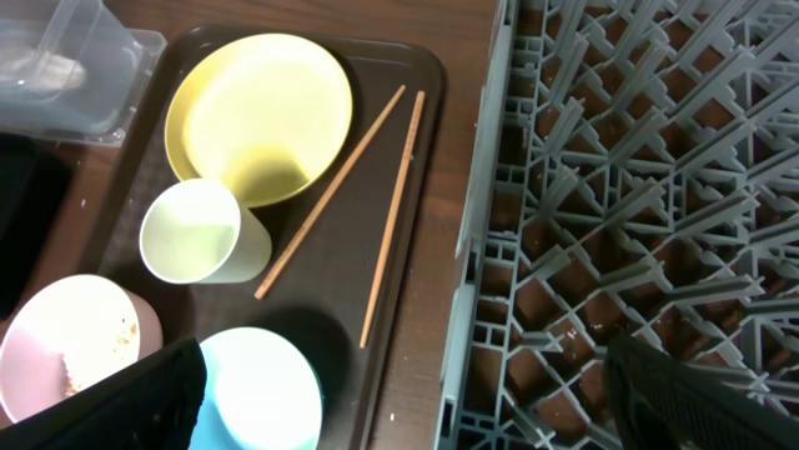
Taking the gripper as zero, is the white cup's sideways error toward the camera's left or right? left
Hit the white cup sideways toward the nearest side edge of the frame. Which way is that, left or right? left
